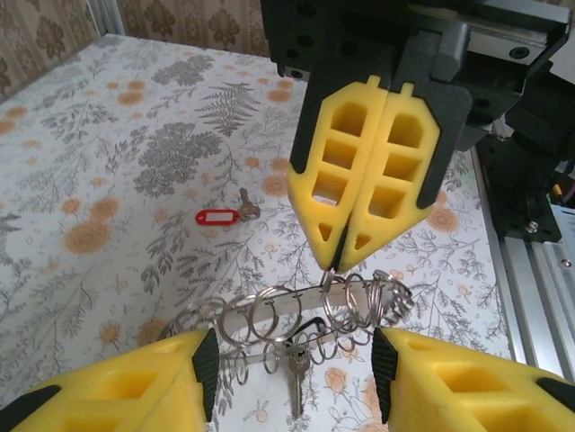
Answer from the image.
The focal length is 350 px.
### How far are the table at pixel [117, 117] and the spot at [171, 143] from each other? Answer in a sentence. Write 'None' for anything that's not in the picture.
The spot at [171, 143] lies at a distance from the table at pixel [117, 117] of about 11.1cm.

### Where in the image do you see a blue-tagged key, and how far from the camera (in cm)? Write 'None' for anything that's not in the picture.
None

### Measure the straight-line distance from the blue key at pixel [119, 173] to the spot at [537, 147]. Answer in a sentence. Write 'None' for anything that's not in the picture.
None

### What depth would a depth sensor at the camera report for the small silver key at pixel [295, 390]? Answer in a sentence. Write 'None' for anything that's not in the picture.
Seen from the camera, the small silver key at pixel [295, 390] lies at a depth of 27.9cm.

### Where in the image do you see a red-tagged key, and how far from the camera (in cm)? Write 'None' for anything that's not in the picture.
[220, 216], 39.8cm

